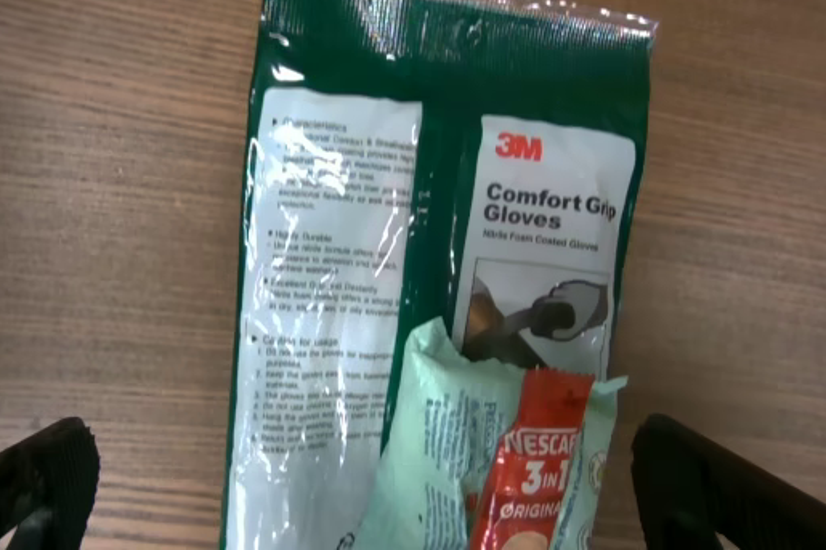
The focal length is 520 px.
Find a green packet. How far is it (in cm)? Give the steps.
Pixel: (451, 108)
Edge pixels: (242, 257), (617, 286)
Size in pixels = sqrt((617 - 242)^2 + (286 - 257)^2) = 376 px
True size ≈ 12.8 cm
Distance from the camera = focal length * true size / size in pixels = 520 * 12.8 / 376 = 17.7 cm
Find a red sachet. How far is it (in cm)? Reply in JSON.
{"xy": [525, 485], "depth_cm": 13.1}
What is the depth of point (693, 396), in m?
0.202
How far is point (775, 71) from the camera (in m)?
0.197
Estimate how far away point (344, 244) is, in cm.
16.7
